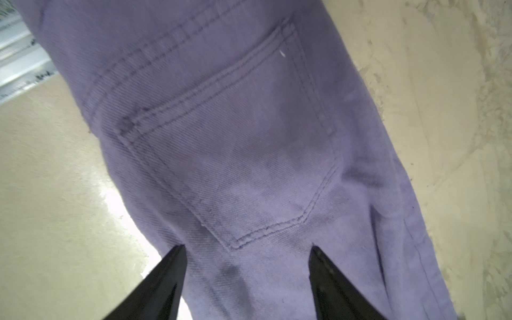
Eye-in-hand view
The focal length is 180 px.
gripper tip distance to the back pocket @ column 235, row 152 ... 5.7 centimeters.
